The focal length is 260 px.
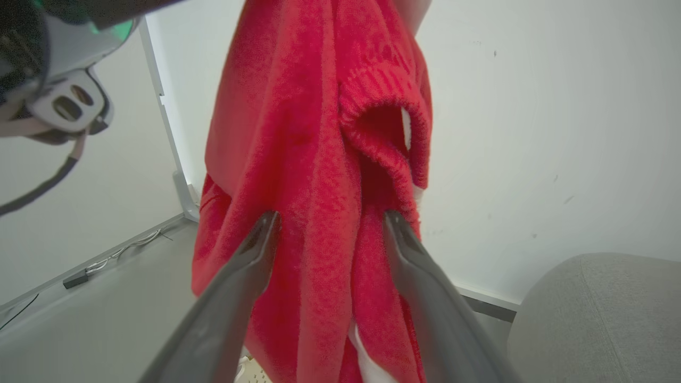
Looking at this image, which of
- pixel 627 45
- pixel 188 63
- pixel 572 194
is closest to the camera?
pixel 627 45

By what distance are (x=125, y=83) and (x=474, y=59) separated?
93.0 cm

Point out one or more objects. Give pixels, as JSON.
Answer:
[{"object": "hanging cloth", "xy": [304, 133]}]

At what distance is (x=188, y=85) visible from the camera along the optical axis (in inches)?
31.79

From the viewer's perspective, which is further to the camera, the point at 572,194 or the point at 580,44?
the point at 572,194

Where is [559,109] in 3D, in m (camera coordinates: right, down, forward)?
(0.368, -0.174, 0.430)

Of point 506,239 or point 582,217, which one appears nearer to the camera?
point 582,217

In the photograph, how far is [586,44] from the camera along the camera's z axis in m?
0.380

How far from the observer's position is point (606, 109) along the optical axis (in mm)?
401

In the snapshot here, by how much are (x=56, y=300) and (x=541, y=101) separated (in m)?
1.286

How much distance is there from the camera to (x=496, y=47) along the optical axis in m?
0.435

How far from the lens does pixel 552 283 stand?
0.388 metres

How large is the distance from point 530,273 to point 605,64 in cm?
41.0

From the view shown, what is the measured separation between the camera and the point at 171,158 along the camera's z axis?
903 millimetres

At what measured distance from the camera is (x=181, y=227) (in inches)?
41.04

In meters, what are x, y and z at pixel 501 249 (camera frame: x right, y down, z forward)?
(0.351, 0.083, 0.573)

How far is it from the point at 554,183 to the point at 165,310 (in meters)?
0.965

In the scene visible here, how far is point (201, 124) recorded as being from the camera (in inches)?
33.72
